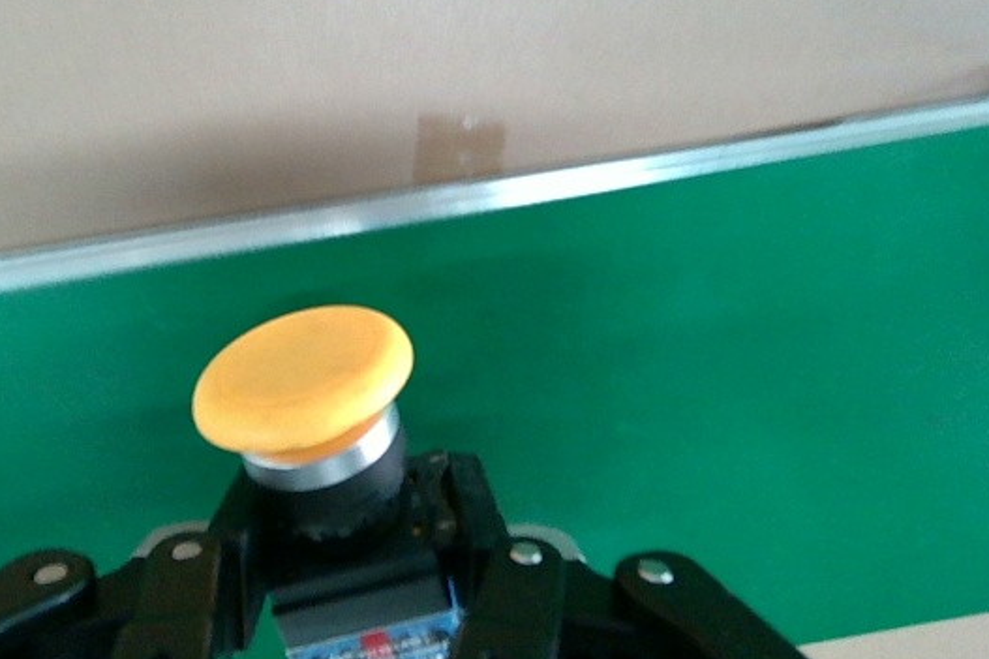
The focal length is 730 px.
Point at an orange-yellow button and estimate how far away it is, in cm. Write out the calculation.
Position in the image: (293, 389)
Edge pixels: (193, 415), (411, 357)
Apparent size = √((411 - 193)² + (415 - 357)²) = 226 px
Physical size ≈ 4.0 cm
Depth = focal length · physical size / apparent size = 730 · 4.0 / 226 = 12.9 cm
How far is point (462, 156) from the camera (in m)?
0.241
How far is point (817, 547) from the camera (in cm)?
20.5
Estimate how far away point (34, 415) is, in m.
0.180
